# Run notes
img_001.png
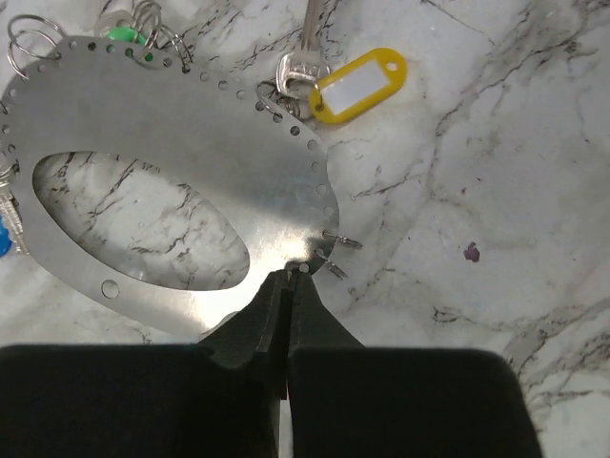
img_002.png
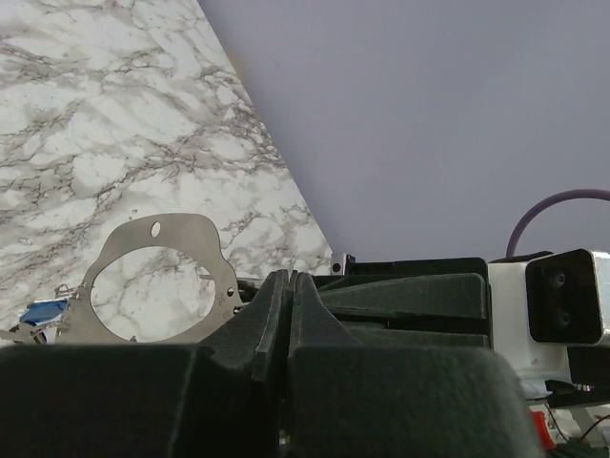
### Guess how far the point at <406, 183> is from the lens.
approximately 70.6 centimeters

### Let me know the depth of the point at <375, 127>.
approximately 69.9 centimeters

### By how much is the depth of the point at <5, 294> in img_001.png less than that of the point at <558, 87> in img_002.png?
36.7 centimeters

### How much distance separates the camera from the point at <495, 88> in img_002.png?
approximately 59.7 centimeters

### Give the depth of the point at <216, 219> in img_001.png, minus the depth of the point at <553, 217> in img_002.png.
-43.8 centimeters

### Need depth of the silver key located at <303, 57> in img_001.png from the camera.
approximately 17.5 centimeters

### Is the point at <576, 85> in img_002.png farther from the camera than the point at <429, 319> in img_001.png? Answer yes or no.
yes

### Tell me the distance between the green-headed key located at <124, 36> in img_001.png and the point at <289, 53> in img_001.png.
approximately 7.7 centimeters

